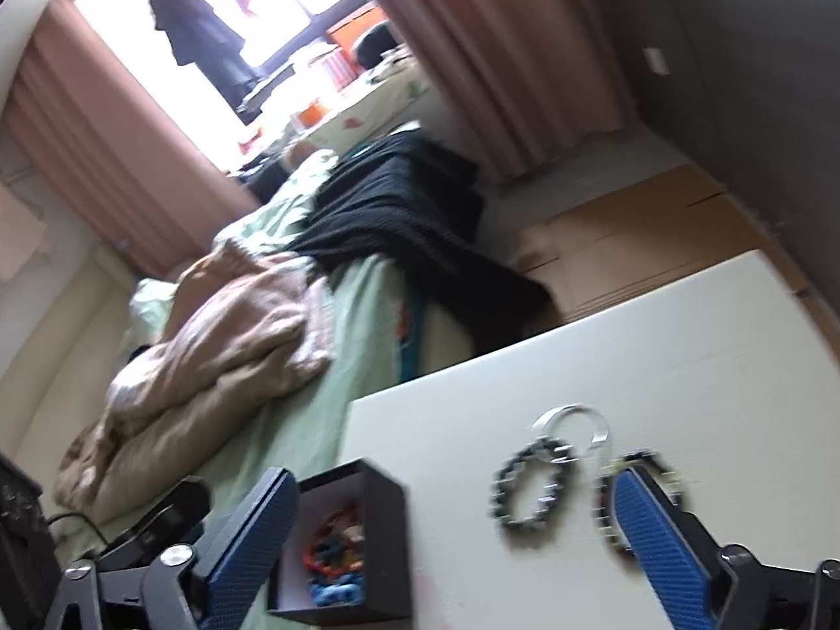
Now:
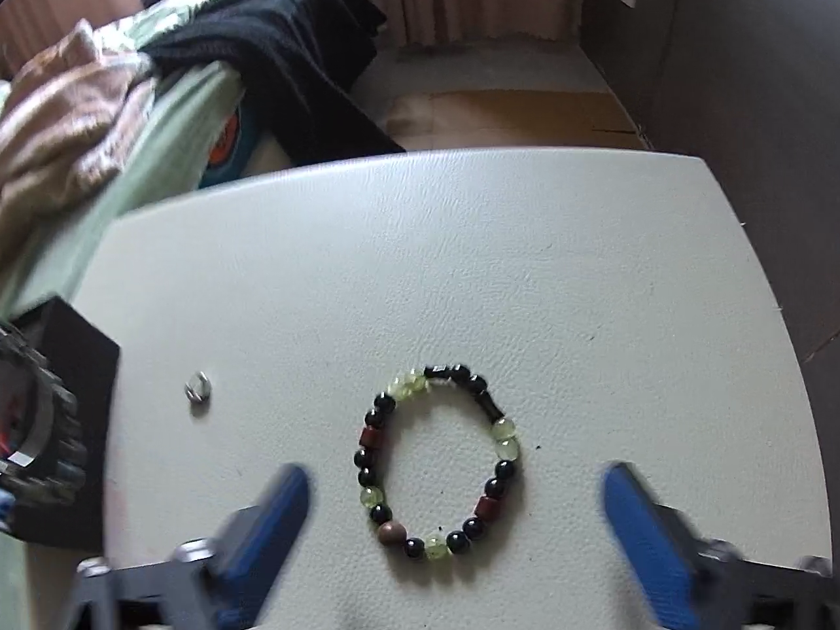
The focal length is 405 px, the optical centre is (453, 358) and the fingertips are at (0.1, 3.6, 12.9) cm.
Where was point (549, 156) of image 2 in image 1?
[660, 294]
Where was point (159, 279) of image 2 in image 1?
[422, 436]
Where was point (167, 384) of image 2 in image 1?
[447, 501]
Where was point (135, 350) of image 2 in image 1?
[417, 484]
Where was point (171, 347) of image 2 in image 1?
[445, 477]
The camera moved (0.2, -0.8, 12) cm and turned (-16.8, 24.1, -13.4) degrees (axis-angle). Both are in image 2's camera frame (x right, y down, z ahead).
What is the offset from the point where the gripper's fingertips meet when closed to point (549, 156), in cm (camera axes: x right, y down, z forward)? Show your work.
Match in image 1: (660, 294)
Lens distortion: too large to triangulate
Depth ≈ 19.8 cm
Right of the camera ≈ 5.3 cm
Down from the camera ≈ -11.2 cm
From the fingertips = (right, down, depth) - fingertips = (5.3, -11.2, 19.8) - (0.1, 3.6, 12.9) = (5.2, -14.8, 6.9) cm
If I closed now, would that point be between the fingertips? no
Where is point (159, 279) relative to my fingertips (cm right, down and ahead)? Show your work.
Match in image 1: (422, 436)
Lens distortion: too large to triangulate
Depth ≈ 18.6 cm
Right of the camera ≈ -17.1 cm
Down from the camera ≈ -4.6 cm
From the fingertips = (right, down, depth) - fingertips = (-17.1, -4.6, 18.6) - (0.1, 3.6, 12.9) = (-17.2, -8.2, 5.7) cm
If I closed now, would that point be between the fingertips? no
